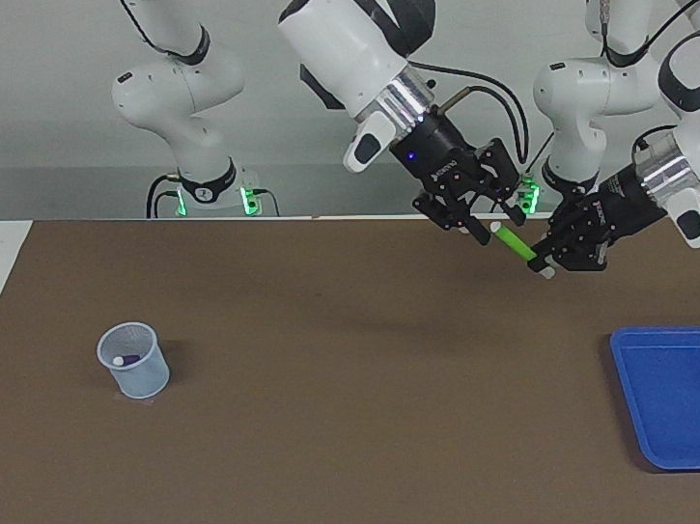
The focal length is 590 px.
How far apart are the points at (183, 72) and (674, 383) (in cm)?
103.6
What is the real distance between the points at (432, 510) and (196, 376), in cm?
45.7
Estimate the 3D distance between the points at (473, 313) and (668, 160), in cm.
50.3
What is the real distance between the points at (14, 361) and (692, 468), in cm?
113.8
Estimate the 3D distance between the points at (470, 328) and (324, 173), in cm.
107.0
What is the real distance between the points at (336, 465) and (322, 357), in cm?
20.5
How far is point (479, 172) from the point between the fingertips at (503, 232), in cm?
9.0
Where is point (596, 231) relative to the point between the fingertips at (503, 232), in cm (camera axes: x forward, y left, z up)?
-2.7, -10.8, -0.3
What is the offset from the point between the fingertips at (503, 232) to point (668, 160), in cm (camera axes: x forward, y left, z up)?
-10.0, -16.2, 6.1
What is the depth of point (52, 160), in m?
1.841
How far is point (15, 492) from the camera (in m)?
0.894
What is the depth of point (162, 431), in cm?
95.3
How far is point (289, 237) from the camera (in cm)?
120.7
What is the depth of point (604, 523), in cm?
88.1
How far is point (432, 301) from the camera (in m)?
1.118
